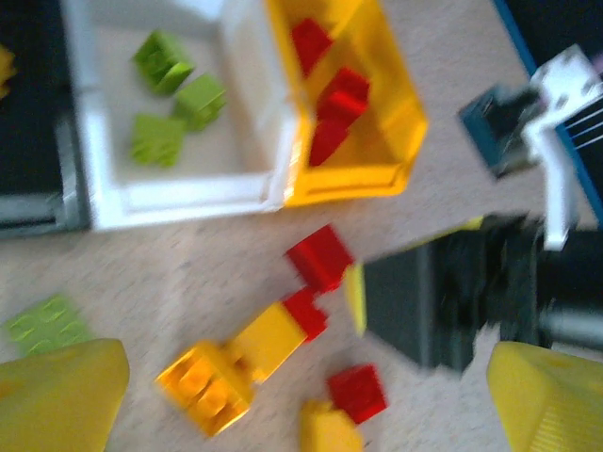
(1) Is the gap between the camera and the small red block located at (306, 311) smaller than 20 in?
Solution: Yes
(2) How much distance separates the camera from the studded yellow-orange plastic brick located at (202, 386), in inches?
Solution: It's roughly 8.2 in from the lens.
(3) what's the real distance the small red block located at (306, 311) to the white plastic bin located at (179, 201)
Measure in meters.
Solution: approx 0.108 m
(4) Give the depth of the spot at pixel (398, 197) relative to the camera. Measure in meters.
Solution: About 0.362 m.
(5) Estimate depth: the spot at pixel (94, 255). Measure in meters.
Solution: 0.228 m, roughly.
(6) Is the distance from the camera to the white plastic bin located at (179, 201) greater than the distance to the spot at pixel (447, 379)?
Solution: No
